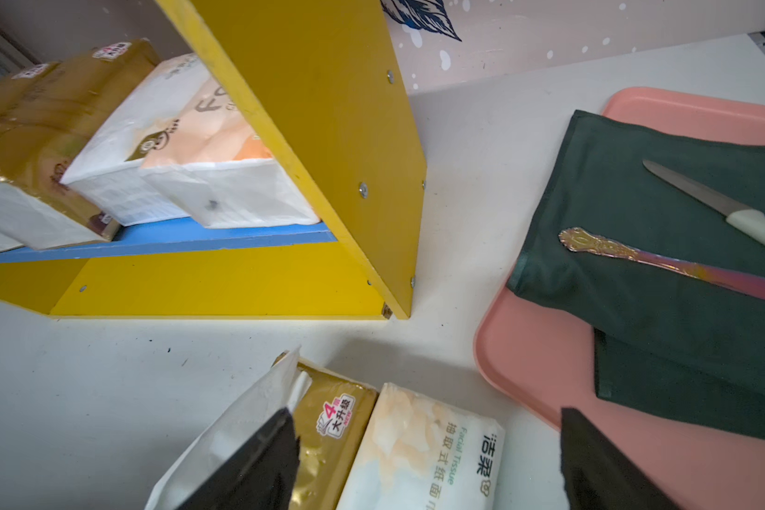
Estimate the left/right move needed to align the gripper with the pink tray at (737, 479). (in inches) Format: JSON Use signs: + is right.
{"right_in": 7.8}

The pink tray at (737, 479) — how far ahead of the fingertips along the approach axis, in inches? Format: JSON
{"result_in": 2.2}

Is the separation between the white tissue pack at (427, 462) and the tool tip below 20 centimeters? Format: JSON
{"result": true}

